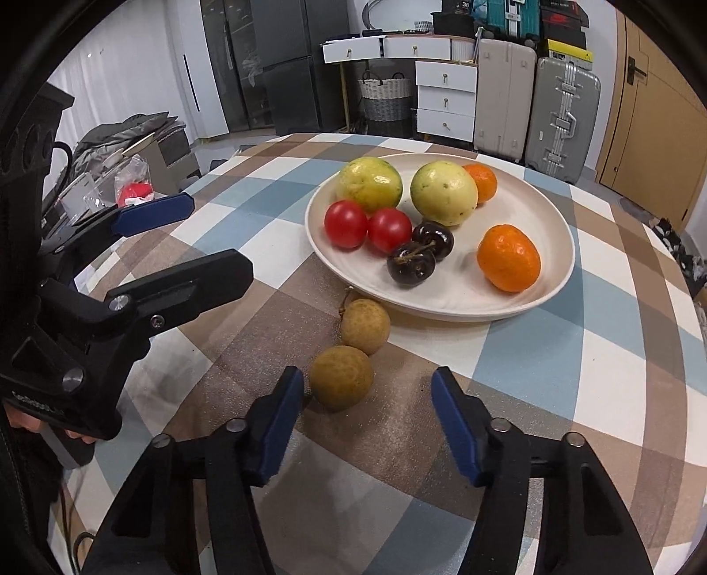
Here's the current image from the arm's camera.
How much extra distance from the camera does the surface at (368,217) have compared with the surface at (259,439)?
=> about 0.139 metres
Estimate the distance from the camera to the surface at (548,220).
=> about 0.197 metres
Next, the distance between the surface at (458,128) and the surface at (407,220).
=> about 1.791 metres
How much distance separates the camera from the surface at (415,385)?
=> about 0.144 metres
